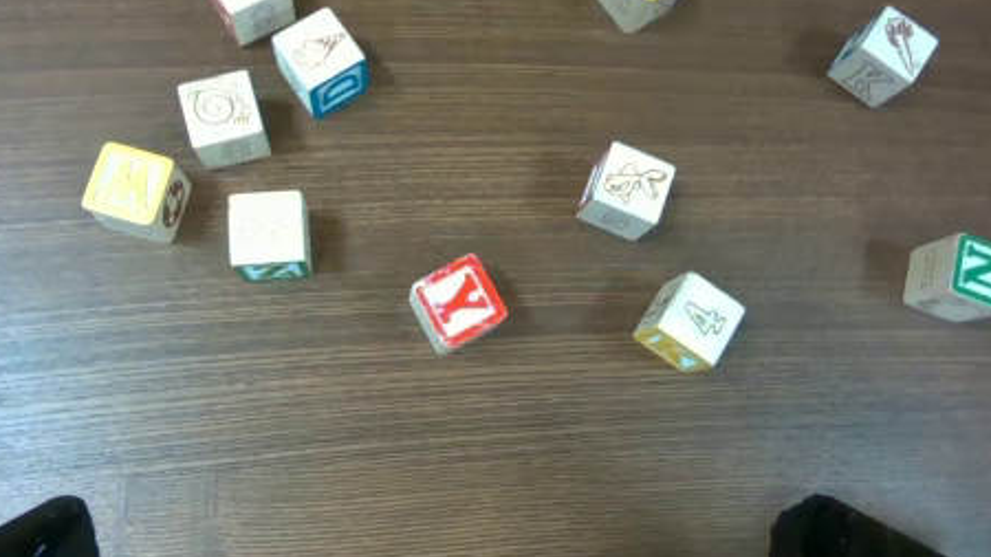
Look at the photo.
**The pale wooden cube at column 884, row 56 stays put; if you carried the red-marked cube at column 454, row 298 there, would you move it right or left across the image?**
Right

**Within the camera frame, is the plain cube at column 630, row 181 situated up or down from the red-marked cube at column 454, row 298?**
Up

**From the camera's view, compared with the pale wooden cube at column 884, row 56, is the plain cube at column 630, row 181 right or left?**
Left

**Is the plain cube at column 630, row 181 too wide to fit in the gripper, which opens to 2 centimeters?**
Yep

